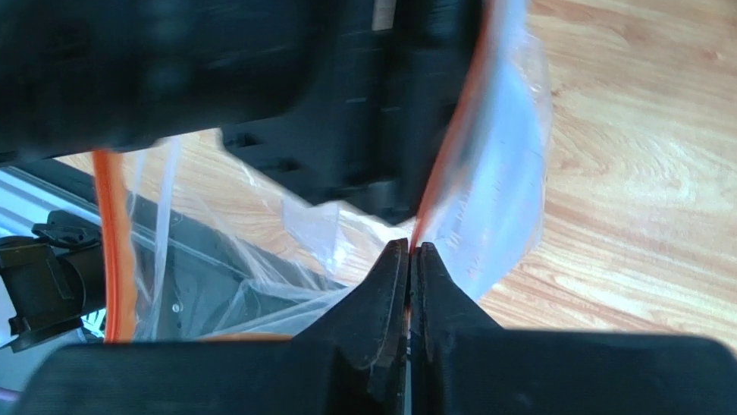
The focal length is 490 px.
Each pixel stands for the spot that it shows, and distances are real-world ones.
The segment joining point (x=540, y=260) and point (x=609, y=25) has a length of 18 cm.
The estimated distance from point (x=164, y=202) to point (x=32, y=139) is 45 cm.
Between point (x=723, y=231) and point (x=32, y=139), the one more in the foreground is point (x=32, y=139).
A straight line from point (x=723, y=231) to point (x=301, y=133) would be 33 cm long.
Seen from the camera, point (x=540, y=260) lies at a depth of 37 cm.
